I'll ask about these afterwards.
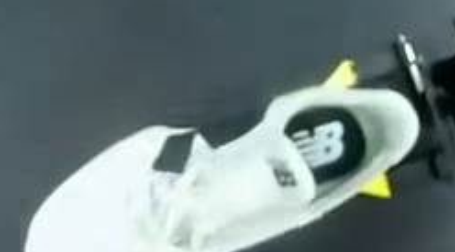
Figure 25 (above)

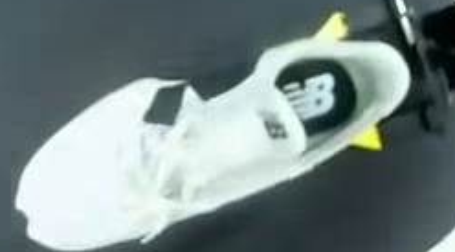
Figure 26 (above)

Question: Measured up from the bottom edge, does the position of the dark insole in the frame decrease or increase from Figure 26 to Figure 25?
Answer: decrease

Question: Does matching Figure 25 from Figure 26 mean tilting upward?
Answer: yes

